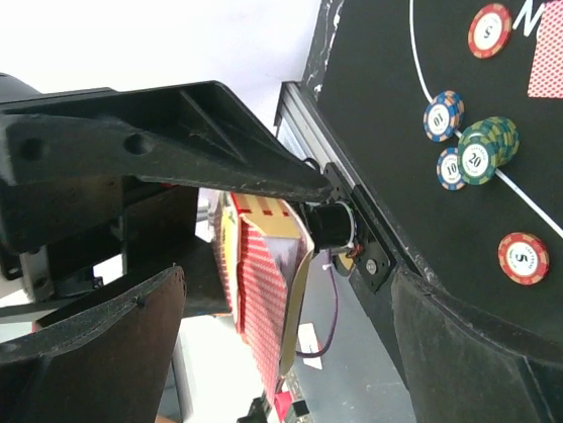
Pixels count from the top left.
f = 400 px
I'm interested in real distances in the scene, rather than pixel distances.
Query: Judging from the image, how far is the spot at (187,89) from the spot at (11,140)? A rough figure will do. Reply in plain English.
Result: The distance separating the spot at (187,89) and the spot at (11,140) is roughly 3 inches.
Query: What depth would a depth sensor at the camera report for the spot at (11,140)? A rough figure will do. Reply in plain English.
Result: From the lens, the spot at (11,140) is about 5 inches away.
Query: From the camera, how far is the spot at (521,236)? A rough figure will do. Reply in plain English.
Result: The camera depth at the spot at (521,236) is 12 inches.
Query: Less than 3.3 inches from the camera: is that where the spot at (13,175) is? Reply YES or NO.
Result: NO.
Query: Need to know the nearer one: the spot at (105,159) or the spot at (355,227). Reply in plain English.
Result: Of the spot at (105,159) and the spot at (355,227), the lower depth value goes to the spot at (105,159).
Query: camera to the spot at (20,208) distance pls
A rough figure will do. Reply in plain English.
Result: The range from the camera to the spot at (20,208) is 6 inches.
Query: What's the spatial distance between the spot at (355,227) and the spot at (20,208)? A rough figure will do. Reply in plain English.
Result: The real-world distance between the spot at (355,227) and the spot at (20,208) is approximately 17 inches.
